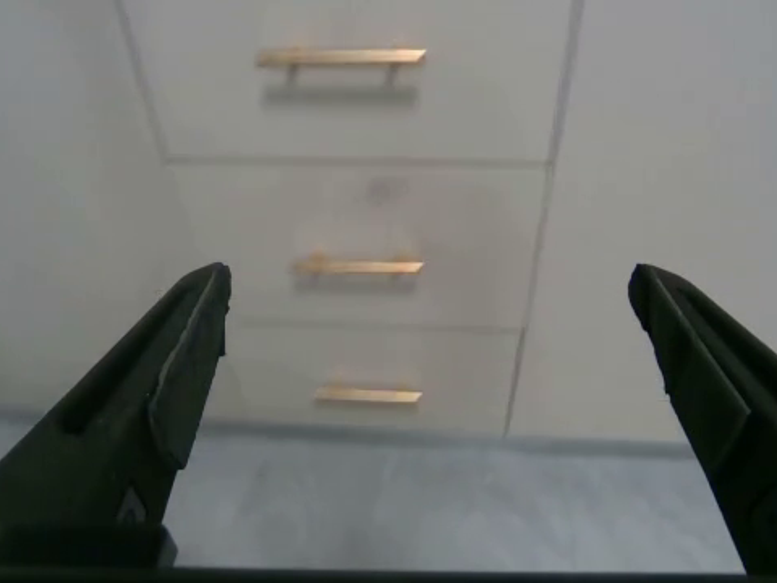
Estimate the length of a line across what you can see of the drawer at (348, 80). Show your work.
Real size: about 38.4 cm
Endpoints: (146, 80), (557, 80)
Apparent size = 557 - 146 = 411 px
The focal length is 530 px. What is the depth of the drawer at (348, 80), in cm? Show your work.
Distance = focal length * real size / apparent size = 530 * 38.4 / 411 = 49.5 cm
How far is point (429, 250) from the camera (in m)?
0.587
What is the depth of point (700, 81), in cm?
46.6
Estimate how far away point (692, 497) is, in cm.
82.5
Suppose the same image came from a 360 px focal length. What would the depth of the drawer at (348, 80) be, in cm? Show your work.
Distance = focal length * real size / apparent size = 360 * 38.4 / 411 = 33.6 cm
